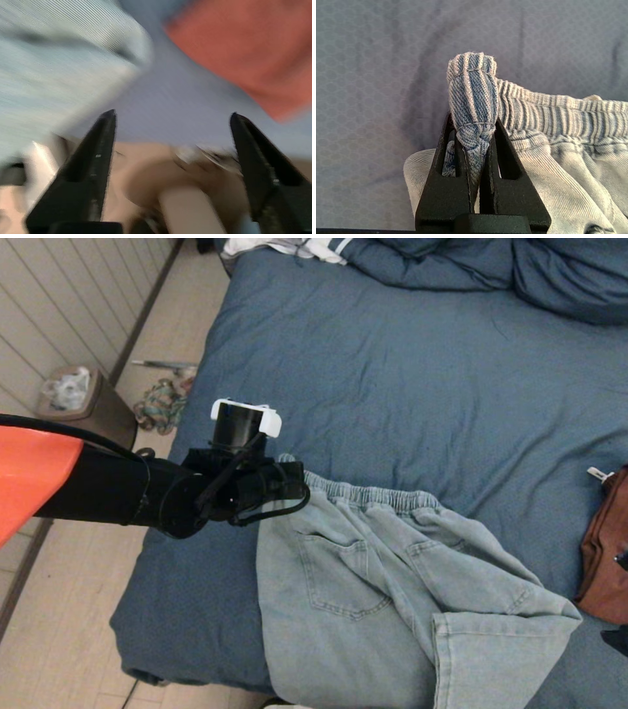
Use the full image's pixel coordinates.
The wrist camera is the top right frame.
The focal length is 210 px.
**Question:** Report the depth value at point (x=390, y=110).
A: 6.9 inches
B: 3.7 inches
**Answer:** A

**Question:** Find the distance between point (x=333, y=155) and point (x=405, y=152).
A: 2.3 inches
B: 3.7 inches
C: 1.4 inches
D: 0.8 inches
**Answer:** A

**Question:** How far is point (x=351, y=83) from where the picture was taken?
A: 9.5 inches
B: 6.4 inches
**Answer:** B

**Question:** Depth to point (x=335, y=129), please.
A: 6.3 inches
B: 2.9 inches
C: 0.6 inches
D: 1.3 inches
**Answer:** A

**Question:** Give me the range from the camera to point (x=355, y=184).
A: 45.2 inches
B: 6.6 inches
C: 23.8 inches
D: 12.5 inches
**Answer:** B

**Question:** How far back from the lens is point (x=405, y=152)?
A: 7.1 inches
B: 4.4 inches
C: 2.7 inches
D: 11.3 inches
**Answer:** A

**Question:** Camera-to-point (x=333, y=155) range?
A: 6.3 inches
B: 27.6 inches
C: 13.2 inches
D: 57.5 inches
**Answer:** A

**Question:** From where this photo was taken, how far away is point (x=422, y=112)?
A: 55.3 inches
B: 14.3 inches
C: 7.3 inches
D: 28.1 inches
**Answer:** C

